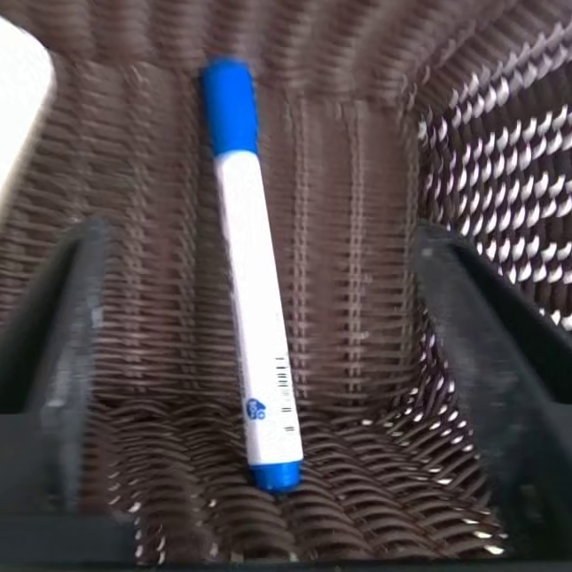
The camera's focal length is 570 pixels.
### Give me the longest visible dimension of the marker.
Approximately 15.9 centimeters.

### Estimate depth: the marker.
Approximately 19.4 centimeters.

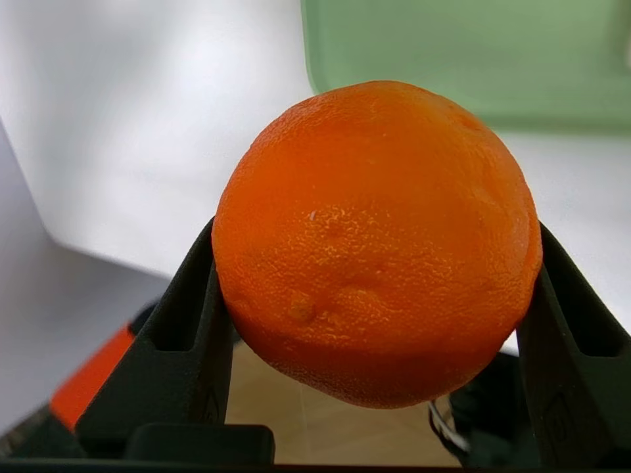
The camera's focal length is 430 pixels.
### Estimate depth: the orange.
Approximately 6.9 centimeters.

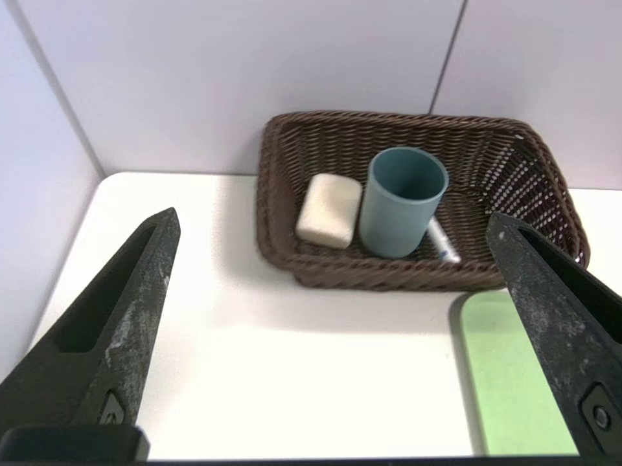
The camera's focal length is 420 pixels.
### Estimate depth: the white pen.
Approximately 48.5 centimeters.

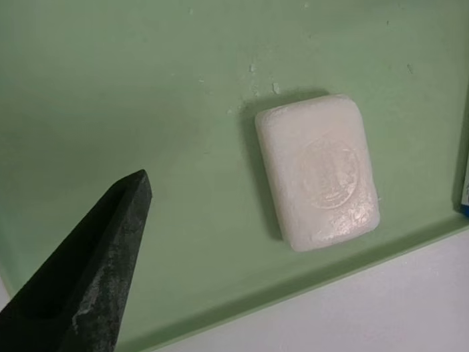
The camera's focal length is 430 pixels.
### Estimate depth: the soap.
Approximately 24.8 centimeters.

